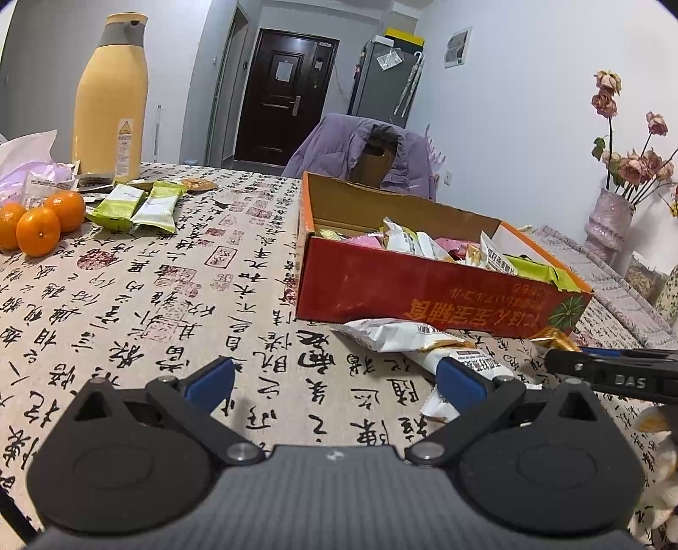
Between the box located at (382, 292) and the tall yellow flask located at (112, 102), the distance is 496 mm.
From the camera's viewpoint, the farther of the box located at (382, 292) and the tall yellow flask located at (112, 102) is the tall yellow flask.
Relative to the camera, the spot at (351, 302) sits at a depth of 240 mm.
